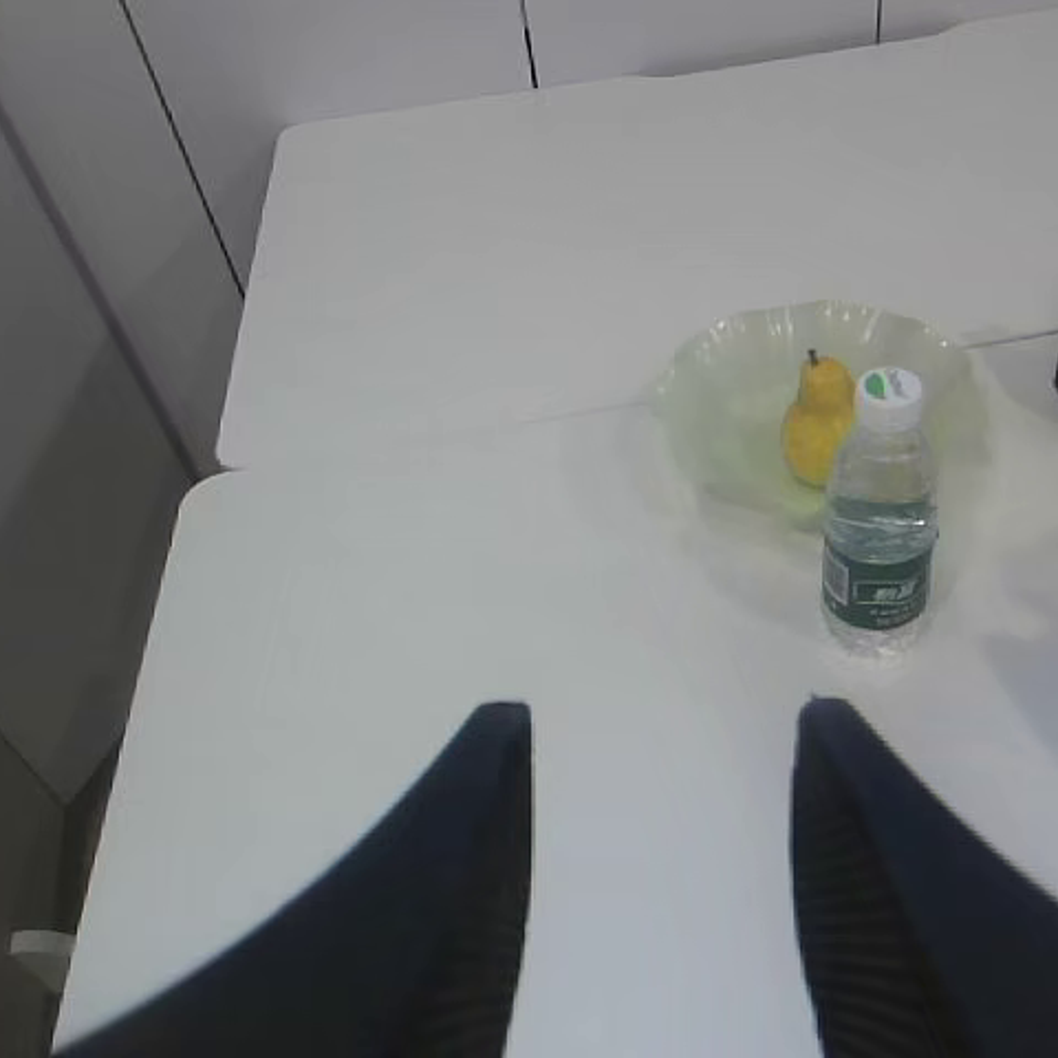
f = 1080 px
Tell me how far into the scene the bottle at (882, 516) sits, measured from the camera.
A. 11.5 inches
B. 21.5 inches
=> B
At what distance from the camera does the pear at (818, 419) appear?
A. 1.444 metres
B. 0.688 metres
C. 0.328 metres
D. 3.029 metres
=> B
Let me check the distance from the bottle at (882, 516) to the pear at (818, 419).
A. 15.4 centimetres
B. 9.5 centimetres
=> A
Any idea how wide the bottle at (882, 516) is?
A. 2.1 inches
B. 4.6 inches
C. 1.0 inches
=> A
